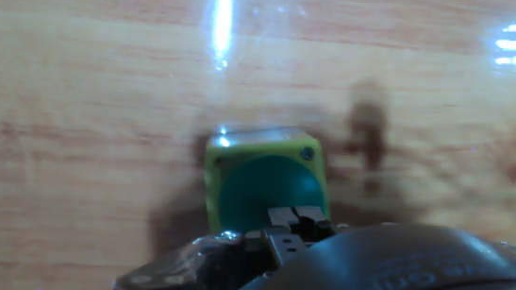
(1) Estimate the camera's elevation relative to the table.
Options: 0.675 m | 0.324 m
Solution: 0.324 m
